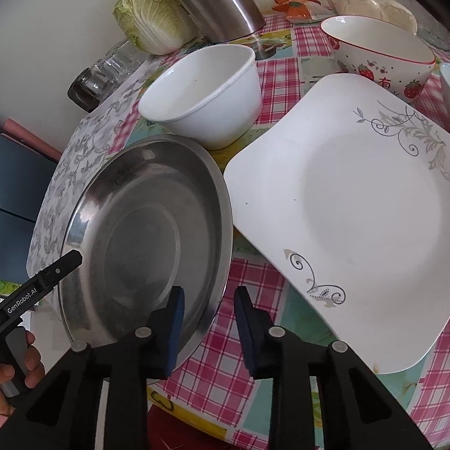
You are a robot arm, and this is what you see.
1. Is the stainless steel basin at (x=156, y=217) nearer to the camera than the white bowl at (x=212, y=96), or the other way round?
Comparing the white bowl at (x=212, y=96) with the stainless steel basin at (x=156, y=217), the nearer to the camera is the white bowl.
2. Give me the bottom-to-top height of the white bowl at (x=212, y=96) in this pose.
As it sits, the white bowl at (x=212, y=96) is 62 millimeters tall.
